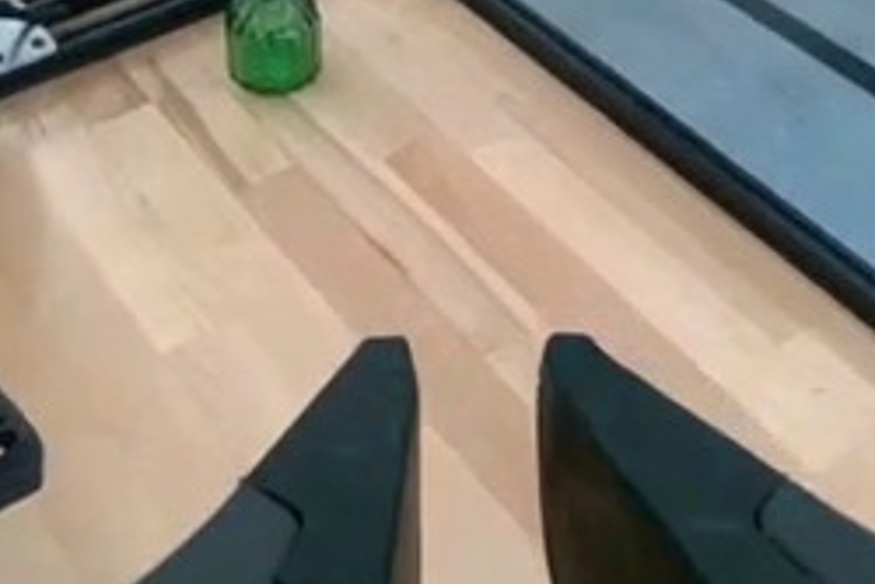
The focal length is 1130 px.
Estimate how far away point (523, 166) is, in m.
0.722
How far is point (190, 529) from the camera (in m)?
0.547
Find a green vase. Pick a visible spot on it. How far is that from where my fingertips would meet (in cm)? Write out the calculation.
Where the fingertips would meet: at (466, 401), depth ~ 10.9 cm
Green vase: at (271, 8), depth ~ 74.0 cm
Ahead = object depth - fingertip depth = 74.0 - 10.9 = 63.1 cm
Right of the fingertips ~ -6.7 cm
Down from the fingertips ~ -14.9 cm
Distance = sqrt(ahead**2 + right**2 + down**2) = sqrt(63.1**2 + (-6.7)**2 + (-14.9)**2) = 65.2 cm
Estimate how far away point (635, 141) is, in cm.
73.8
